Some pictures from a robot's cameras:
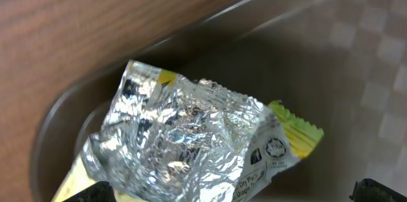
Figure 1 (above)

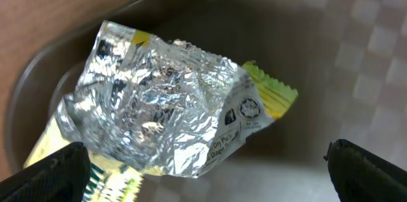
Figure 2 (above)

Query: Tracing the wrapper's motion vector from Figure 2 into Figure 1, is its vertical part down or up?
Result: Down.
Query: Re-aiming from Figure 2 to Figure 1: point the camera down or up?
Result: Up.
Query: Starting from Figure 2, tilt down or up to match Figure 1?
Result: Up.
